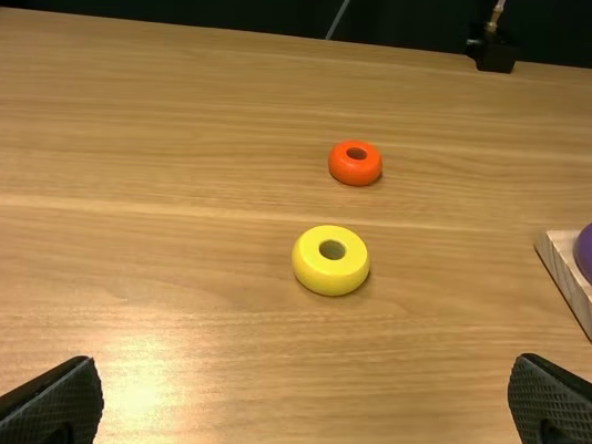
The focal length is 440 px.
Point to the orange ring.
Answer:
(355, 173)

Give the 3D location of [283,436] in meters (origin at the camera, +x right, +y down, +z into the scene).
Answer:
(-0.006, 0.100, 0.199)

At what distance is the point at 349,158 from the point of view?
0.340 m

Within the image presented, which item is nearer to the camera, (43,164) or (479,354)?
(479,354)

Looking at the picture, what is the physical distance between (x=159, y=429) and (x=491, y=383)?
0.565 ft

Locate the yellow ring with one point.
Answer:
(330, 278)

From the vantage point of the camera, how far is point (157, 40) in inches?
20.21

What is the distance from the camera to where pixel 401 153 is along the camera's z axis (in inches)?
15.35

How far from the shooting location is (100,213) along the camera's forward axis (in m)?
0.296

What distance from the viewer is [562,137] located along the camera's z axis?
0.445 metres

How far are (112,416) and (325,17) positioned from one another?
608 mm

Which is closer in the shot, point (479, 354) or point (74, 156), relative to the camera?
point (479, 354)

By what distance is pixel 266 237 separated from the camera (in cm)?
29.5

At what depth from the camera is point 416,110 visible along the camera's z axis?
1.491 ft

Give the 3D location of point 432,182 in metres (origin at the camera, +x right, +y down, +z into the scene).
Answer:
(0.115, -0.033, 0.363)

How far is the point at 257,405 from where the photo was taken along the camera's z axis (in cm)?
20.9

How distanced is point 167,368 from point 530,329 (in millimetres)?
212

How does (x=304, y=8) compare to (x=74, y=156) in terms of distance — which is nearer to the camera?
(x=74, y=156)

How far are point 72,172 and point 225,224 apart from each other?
12.7cm
